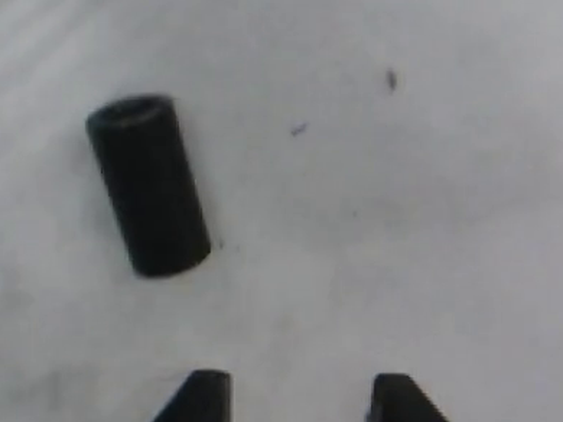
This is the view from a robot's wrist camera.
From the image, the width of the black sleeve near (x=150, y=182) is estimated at 2 centimeters.
